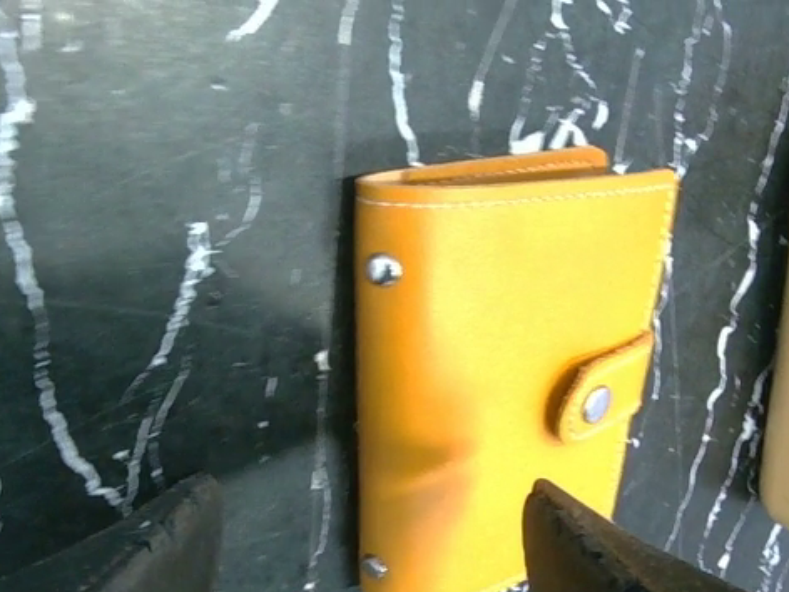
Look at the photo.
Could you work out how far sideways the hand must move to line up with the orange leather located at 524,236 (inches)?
right by 1.2
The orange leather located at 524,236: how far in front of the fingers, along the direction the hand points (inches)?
1.4
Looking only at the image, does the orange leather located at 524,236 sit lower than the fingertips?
no
